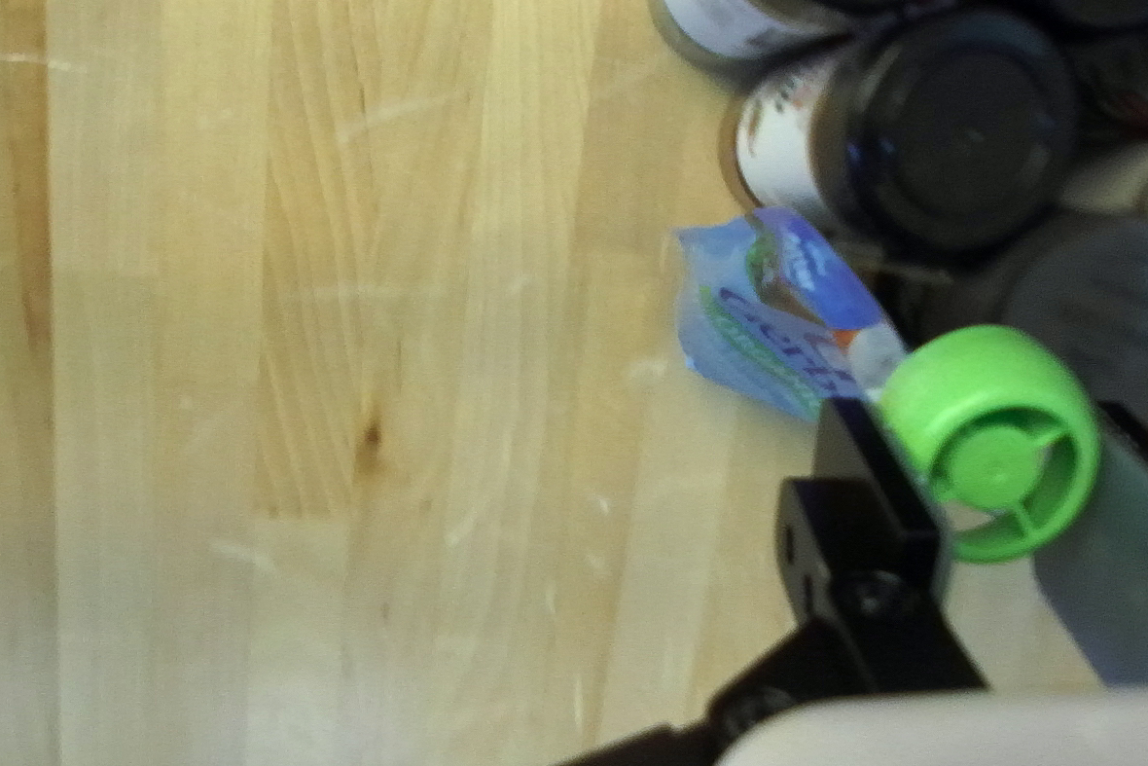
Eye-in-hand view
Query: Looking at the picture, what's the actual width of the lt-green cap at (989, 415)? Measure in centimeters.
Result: 2.4 centimeters.
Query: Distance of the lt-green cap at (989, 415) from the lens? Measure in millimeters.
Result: 145 millimeters.
